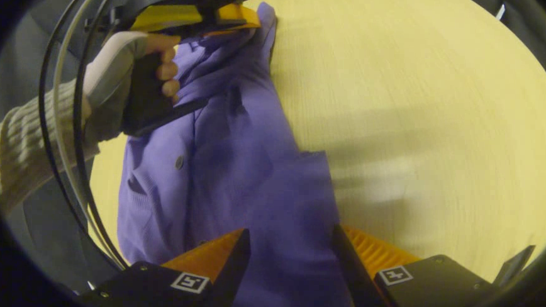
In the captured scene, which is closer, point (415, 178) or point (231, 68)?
point (415, 178)

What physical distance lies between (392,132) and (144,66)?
9.58 inches

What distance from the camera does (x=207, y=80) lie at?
256mm

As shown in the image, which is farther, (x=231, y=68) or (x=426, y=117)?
(x=231, y=68)

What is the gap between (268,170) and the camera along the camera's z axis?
0.201 metres

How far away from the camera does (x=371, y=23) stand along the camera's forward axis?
22.2cm

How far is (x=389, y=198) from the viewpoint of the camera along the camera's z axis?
0.151 metres

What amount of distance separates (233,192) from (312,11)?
381 millimetres

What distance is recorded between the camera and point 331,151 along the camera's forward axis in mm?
190

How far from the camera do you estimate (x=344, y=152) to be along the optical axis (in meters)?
0.184

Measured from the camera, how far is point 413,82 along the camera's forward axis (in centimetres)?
17.0

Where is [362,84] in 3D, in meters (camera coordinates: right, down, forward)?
(0.101, -0.087, 0.198)

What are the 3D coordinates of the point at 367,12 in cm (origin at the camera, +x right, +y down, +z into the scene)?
(15.7, -27.1, 23.4)

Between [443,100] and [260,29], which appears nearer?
[443,100]

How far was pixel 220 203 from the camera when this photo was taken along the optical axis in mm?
211

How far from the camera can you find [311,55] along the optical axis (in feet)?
0.812

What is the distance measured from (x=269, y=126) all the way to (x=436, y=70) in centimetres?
21.5

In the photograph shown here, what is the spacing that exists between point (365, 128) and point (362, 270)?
0.148 m

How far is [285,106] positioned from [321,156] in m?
0.091

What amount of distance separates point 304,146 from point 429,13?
345 millimetres

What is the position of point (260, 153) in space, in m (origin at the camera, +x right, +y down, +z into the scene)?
(-0.013, 0.001, 0.209)
